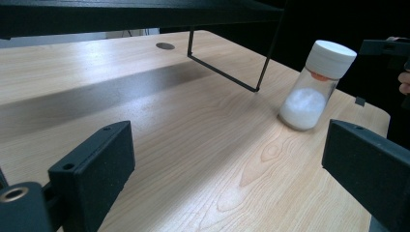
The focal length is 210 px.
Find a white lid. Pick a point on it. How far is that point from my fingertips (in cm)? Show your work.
Where the fingertips would meet: pixel (224, 128), depth ≈ 11.2 cm
White lid: pixel (329, 60), depth ≈ 27.9 cm
Ahead = object depth − fingertip depth = 27.9 − 11.2 = 16.7 cm
Right of the fingertips ≈ 15.7 cm
Down from the fingertips ≈ -8.1 cm
Total distance = √(ahead² + right² + down²) = √(16.7² + 15.7² + (-8.1)²) = 24.3 cm
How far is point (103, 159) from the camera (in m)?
0.076
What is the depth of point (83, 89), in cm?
33.2
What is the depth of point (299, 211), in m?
0.228
